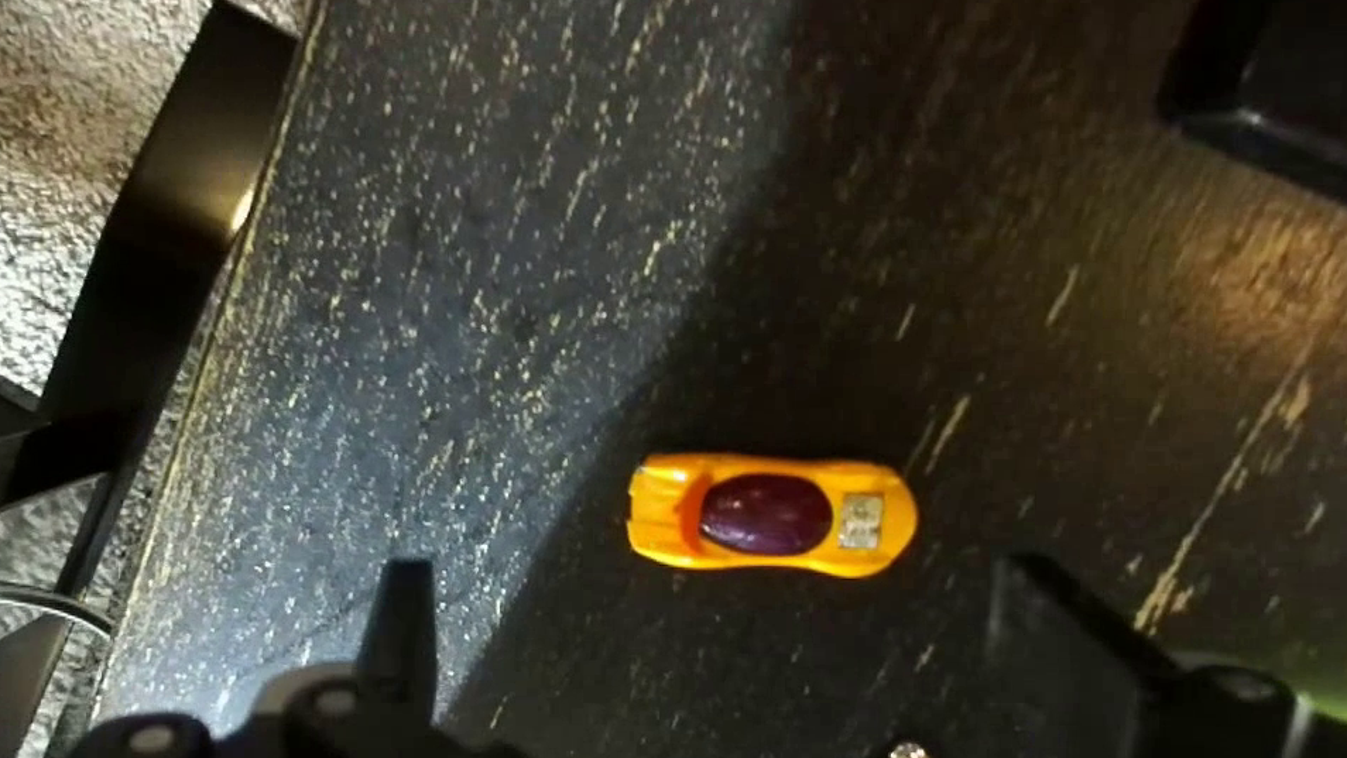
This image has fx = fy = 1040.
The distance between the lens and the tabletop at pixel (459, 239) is 28.0 centimetres.
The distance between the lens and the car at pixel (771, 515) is 26.0 centimetres.
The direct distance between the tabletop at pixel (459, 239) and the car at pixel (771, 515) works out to 11.1 centimetres.
